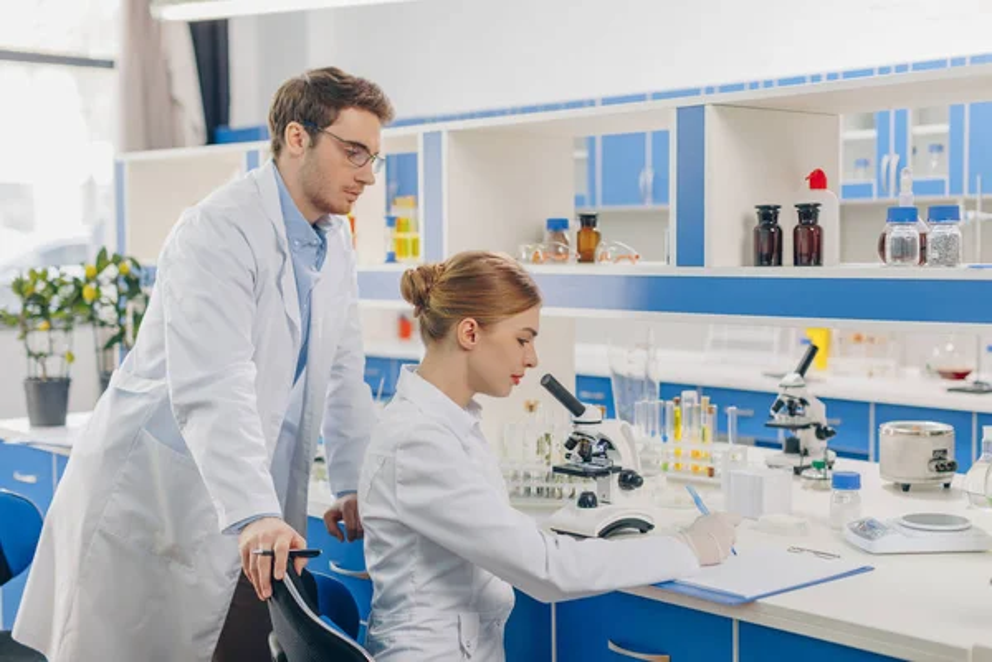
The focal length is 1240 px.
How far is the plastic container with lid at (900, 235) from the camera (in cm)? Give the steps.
Edges: (903, 206), (902, 265)
Actual size parallel to the image plane ≈ 11.2 cm
Size in the image = sqrt((903 - 902)^2 + (265 - 206)^2) = 59 px
Depth = focal length * actual size / size in the image = 1240 * 11.2 / 59 = 235.4 cm
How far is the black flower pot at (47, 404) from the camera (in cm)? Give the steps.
Edges: (47, 376), (47, 427)
Actual size parallel to the image plane ≈ 15.4 cm
Size in the image = 427 - 376 = 51 px
Depth = focal length * actual size / size in the image = 1240 * 15.4 / 51 = 374.4 cm
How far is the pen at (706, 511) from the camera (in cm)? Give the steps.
Edges: (687, 484), (734, 555)
Actual size parallel to the image plane ≈ 16.0 cm
Size in the image = sqrt((734 - 687)^2 + (555 - 484)^2) = 85 px
Depth = focal length * actual size / size in the image = 1240 * 16.0 / 85 = 233.4 cm
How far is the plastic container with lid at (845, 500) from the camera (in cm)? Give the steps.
Edges: (842, 470), (842, 529)
Actual size parallel to the image plane ≈ 11.1 cm
Size in the image = 529 - 470 = 59 px
Depth = focal length * actual size / size in the image = 1240 * 11.1 / 59 = 233.3 cm
